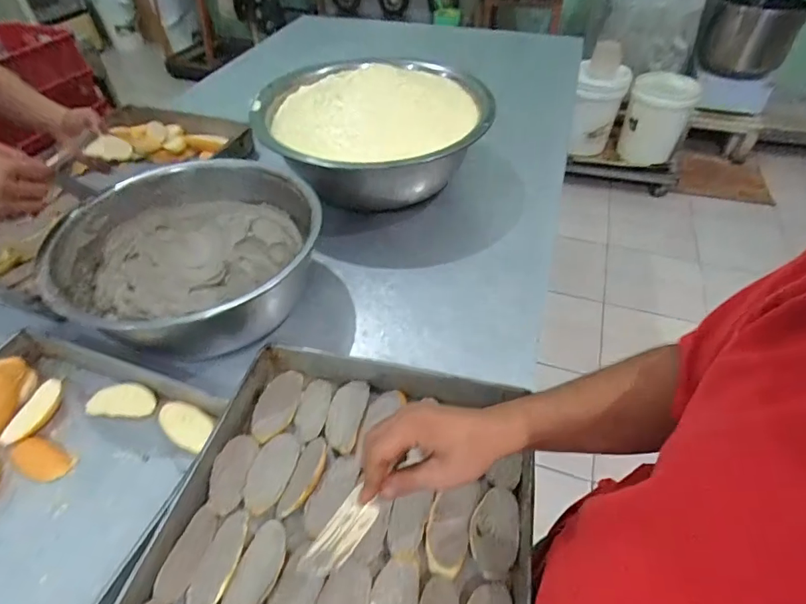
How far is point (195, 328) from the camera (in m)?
0.678
